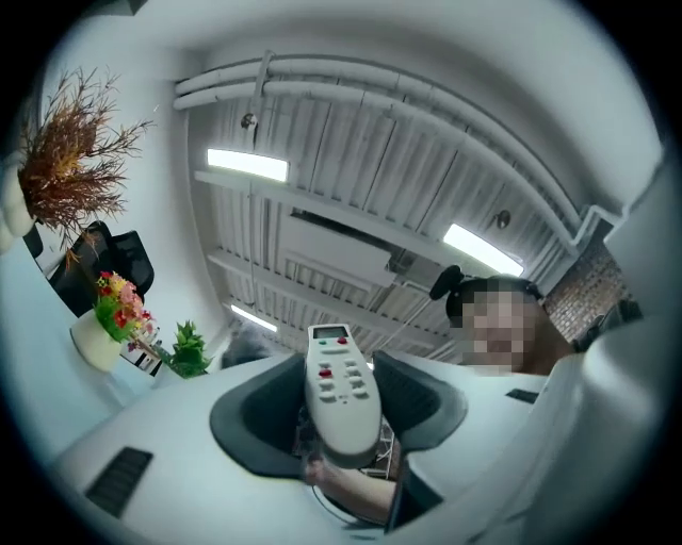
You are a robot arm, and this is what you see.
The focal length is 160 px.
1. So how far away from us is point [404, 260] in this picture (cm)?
246.1 cm
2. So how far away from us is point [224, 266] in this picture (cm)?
296.2 cm
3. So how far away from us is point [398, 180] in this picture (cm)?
187.3 cm
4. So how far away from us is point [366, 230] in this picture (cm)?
207.9 cm
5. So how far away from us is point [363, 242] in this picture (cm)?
216.4 cm
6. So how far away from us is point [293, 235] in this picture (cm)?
235.2 cm
